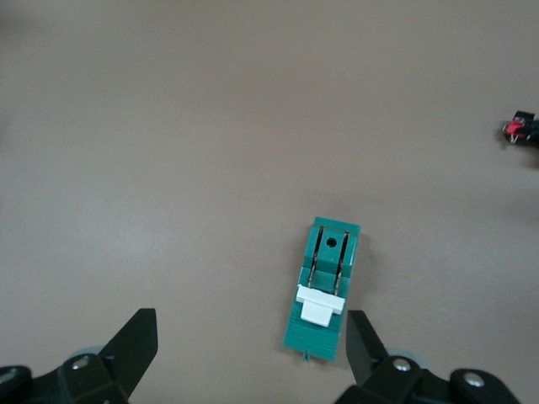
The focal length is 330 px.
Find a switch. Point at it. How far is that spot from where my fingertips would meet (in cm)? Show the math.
Where the fingertips would meet: at (251, 328), depth ≈ 16.4 cm
Switch: at (324, 290), depth ≈ 27.6 cm
Ahead = object depth - fingertip depth = 27.6 - 16.4 = 11.2 cm
Right of the fingertips ≈ 5.5 cm
Down from the fingertips ≈ 1.0 cm
Total distance = √(ahead² + right² + down²) = √(11.2² + 5.5² + 1.0²) = 12.5 cm
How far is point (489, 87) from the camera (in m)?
0.368
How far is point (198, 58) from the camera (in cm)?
45.6
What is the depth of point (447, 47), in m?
0.398
